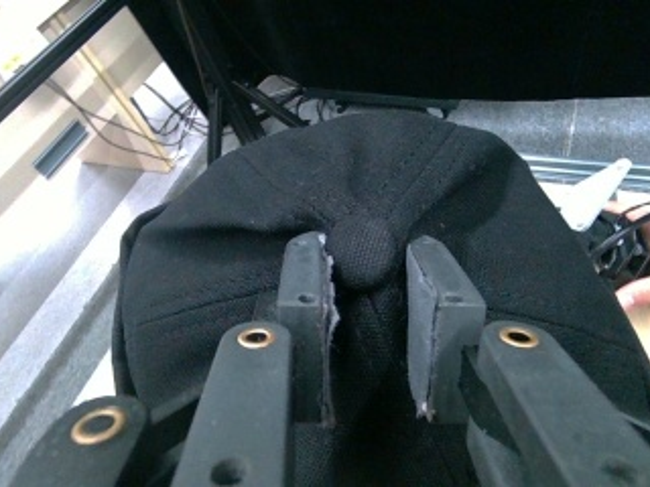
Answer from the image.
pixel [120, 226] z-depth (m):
1.67
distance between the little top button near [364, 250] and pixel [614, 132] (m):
1.54
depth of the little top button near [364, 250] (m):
0.11
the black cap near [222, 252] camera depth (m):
0.12
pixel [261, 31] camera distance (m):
1.50
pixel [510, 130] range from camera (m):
1.45
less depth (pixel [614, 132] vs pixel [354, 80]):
pixel [614, 132]
